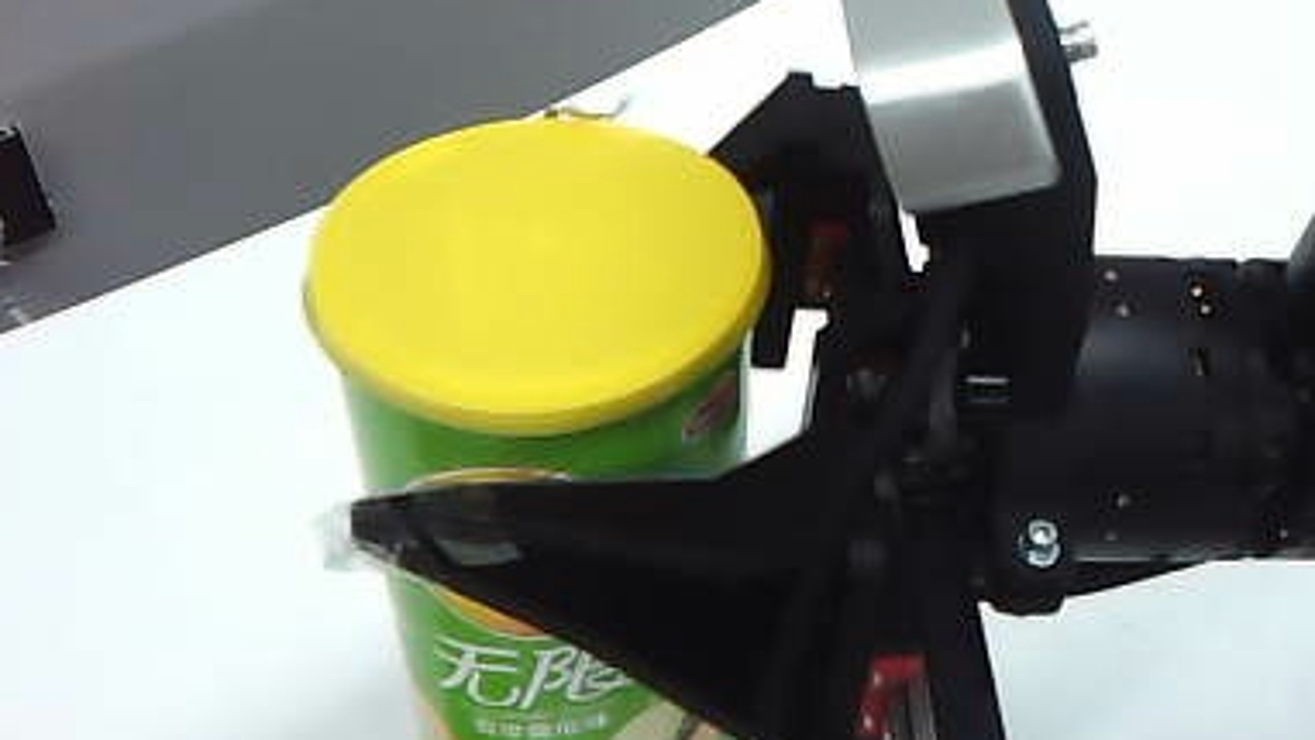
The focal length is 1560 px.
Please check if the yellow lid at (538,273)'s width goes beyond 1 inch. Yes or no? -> Yes.
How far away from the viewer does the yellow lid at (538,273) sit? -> Around 9.4 inches.
